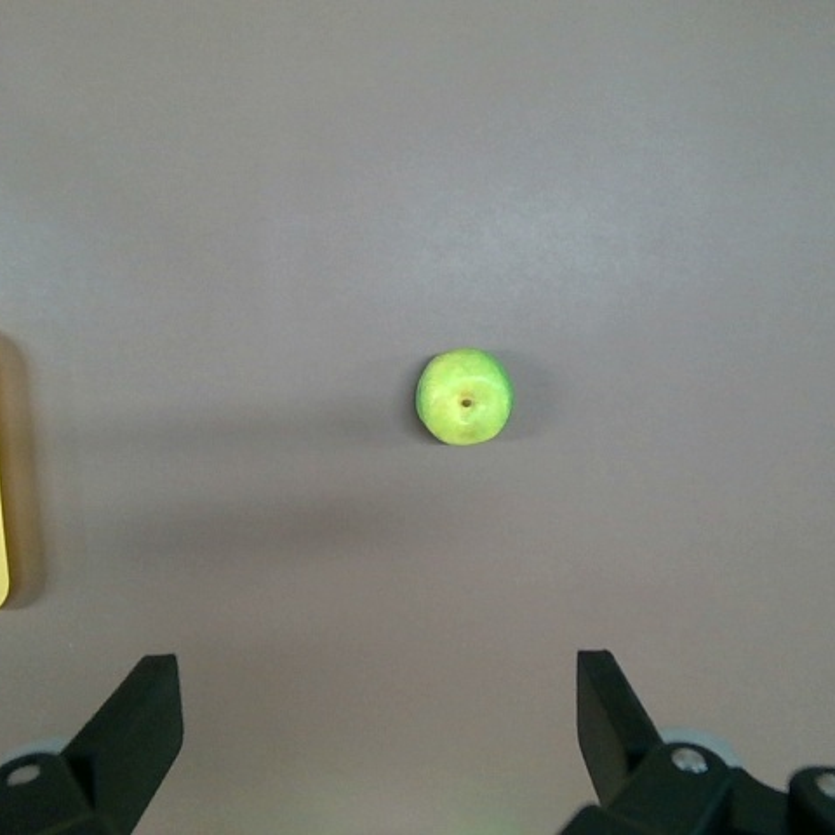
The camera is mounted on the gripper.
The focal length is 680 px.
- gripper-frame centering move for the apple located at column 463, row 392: 46 mm right / 38 mm up
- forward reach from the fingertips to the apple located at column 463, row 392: 382 mm
